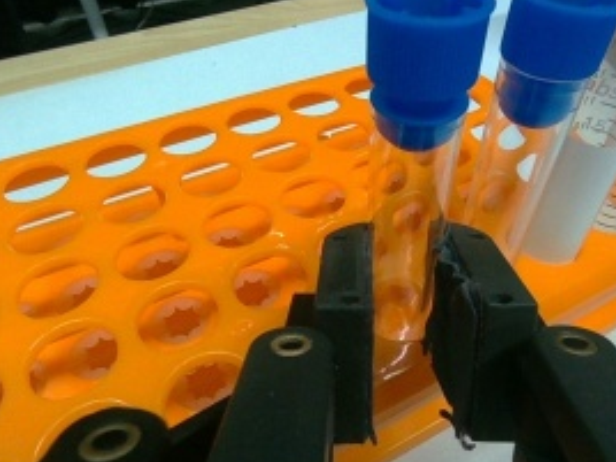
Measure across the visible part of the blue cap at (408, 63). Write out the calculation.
Physical size ≈ 1.3 cm
Edges: (368, 63), (479, 63)
Size in pixels = 479 - 368 = 111 px
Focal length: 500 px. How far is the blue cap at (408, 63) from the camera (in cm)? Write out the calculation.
Distance from the camera = focal length · physical size / size in pixels = 500 · 1.3 / 111 = 5.9 cm
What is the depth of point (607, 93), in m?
0.091
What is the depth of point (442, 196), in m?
0.076
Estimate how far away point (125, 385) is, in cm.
10.1
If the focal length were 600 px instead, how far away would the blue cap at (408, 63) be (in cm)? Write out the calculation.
Distance from the camera = focal length · physical size / size in pixels = 600 · 1.3 / 111 = 7.0 cm
